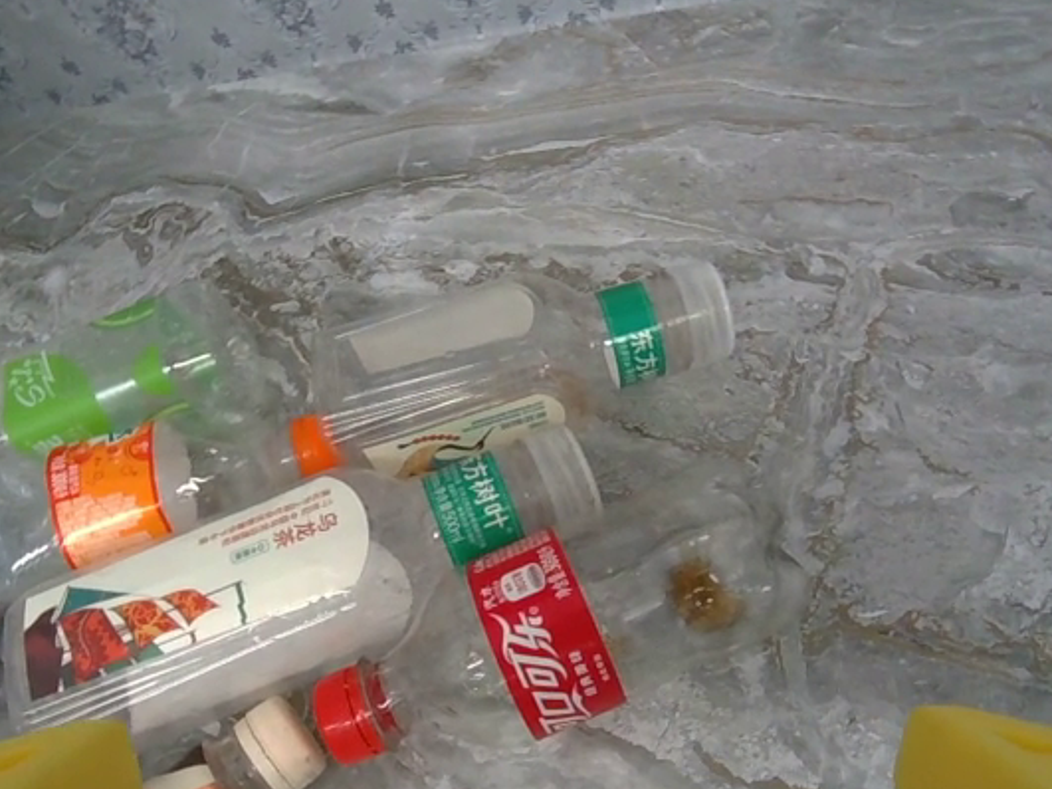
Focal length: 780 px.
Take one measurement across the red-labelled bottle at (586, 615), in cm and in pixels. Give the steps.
True span ≈ 16.1 cm
Edge pixels: (318, 735), (765, 536)
Span in pixels = √((765 - 318)² + (735 - 536)²) = 489 px
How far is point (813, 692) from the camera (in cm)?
25.9
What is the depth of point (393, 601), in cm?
25.5
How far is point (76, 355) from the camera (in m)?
0.326
